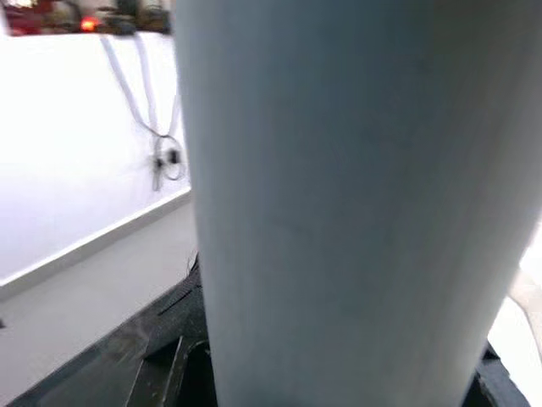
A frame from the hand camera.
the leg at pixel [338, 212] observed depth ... 4.5 centimetres
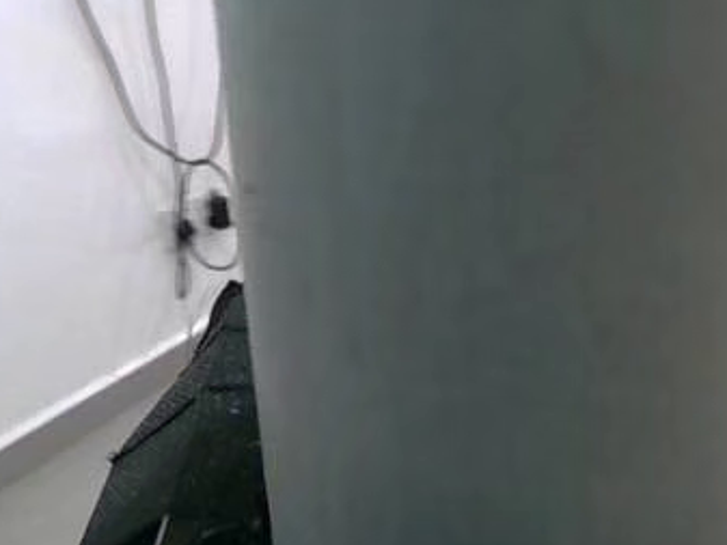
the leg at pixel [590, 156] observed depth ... 4.7 centimetres
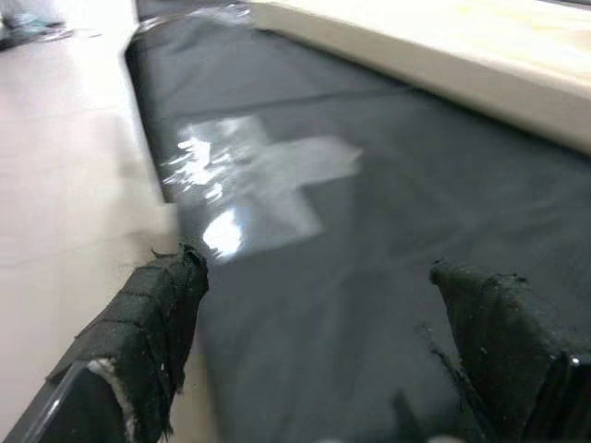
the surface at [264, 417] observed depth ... 13.2 centimetres
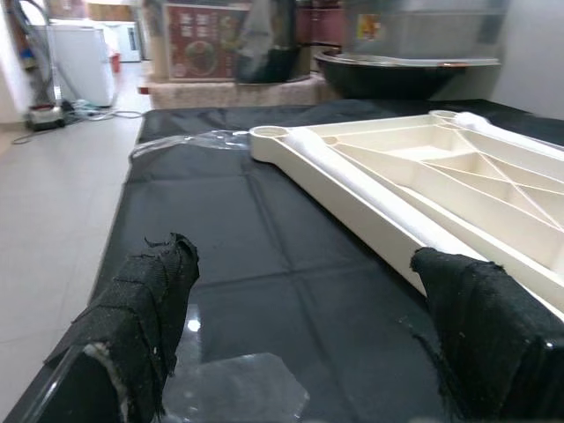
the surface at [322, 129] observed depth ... 48.2 centimetres
